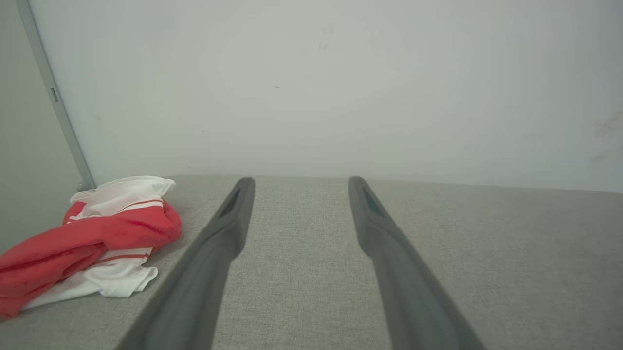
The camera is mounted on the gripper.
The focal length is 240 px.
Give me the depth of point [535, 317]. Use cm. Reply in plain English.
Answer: From the viewpoint of this photo, point [535, 317] is 21.7 cm away.
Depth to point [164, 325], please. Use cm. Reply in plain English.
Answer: From the lens, point [164, 325] is about 5.2 cm away.
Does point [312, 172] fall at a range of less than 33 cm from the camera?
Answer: No
